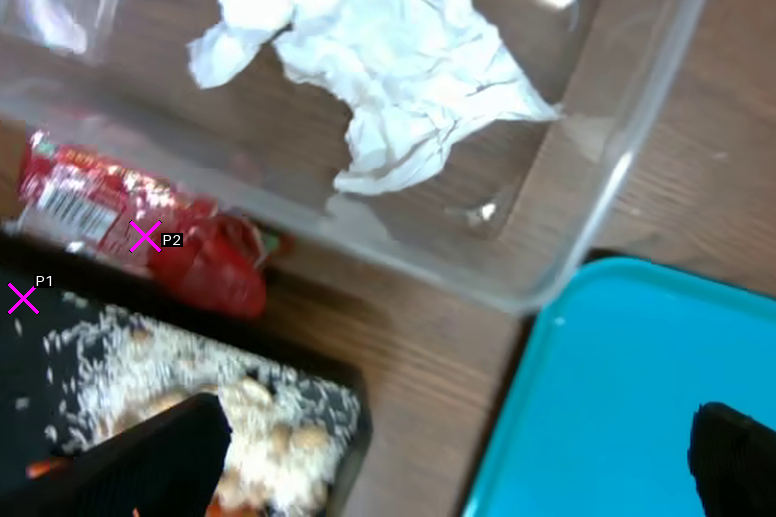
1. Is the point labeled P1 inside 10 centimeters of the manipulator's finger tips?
no
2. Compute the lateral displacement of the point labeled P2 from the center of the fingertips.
left by 16 centimeters
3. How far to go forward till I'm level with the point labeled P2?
roughly 16 centimeters
